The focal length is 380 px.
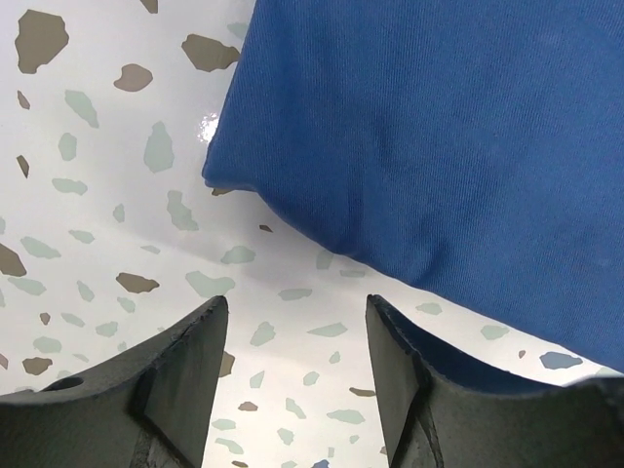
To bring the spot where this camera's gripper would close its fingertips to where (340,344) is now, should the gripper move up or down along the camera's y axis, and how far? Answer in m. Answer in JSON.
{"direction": "down", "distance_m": 0.028}

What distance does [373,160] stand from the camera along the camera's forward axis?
13.7 centimetres

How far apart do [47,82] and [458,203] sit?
15.5 cm

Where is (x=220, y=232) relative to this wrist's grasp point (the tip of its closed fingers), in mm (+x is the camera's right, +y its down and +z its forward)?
(-32, -26, 10)

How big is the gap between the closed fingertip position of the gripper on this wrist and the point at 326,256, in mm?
23

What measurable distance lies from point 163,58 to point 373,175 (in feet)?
0.272

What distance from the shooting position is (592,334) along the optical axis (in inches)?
6.40

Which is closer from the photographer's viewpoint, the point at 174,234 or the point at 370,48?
the point at 370,48

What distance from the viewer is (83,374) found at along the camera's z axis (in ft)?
0.253

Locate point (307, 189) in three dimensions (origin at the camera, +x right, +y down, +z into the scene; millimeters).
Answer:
(-4, -18, 143)

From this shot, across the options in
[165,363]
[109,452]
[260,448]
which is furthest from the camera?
[260,448]

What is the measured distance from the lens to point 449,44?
11.7 cm

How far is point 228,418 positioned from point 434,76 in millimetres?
204

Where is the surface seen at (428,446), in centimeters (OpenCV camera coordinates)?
(2.1, 4.0, 7.2)

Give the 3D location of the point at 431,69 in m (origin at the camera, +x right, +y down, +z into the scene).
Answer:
(0.036, -0.054, 0.121)

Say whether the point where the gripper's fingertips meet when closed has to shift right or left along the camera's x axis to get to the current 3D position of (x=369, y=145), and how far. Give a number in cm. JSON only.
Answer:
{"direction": "right", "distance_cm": 2.6}

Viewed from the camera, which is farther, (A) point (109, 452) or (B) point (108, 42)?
(B) point (108, 42)

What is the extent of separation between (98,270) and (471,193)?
163 mm

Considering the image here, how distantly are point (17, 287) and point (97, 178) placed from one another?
7.9cm

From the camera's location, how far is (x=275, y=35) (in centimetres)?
11.8

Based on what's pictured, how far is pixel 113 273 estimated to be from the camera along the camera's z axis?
17.2 centimetres

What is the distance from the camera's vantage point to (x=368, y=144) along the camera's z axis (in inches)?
5.28

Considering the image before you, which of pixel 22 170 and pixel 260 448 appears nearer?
pixel 22 170

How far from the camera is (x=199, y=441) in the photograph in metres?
0.108

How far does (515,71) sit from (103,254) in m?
0.176

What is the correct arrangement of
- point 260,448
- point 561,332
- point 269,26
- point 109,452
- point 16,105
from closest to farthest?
point 109,452
point 269,26
point 16,105
point 561,332
point 260,448

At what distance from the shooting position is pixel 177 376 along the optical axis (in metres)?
0.090
